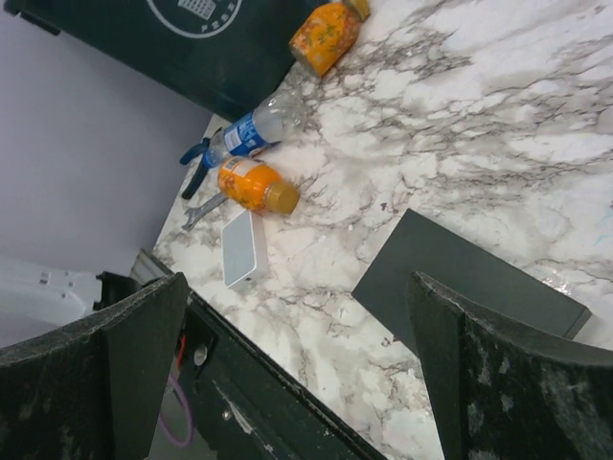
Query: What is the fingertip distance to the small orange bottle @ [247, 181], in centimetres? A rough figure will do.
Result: About 36cm.
